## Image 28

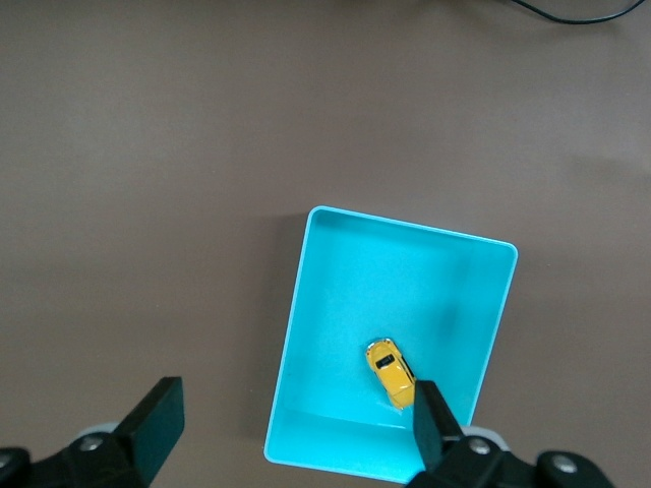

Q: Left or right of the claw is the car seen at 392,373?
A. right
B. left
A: A.
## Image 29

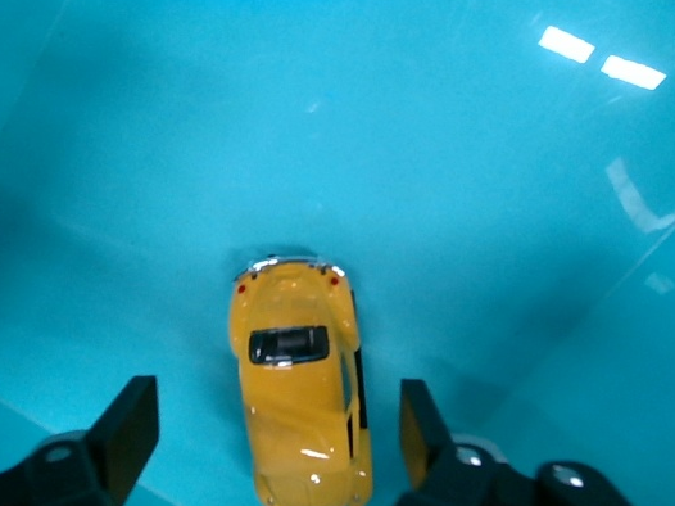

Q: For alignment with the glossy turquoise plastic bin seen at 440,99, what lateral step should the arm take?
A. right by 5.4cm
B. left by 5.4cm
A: A.
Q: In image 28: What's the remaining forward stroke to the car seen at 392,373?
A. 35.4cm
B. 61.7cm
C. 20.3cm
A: A.
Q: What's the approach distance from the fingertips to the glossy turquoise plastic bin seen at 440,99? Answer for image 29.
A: 1.7cm
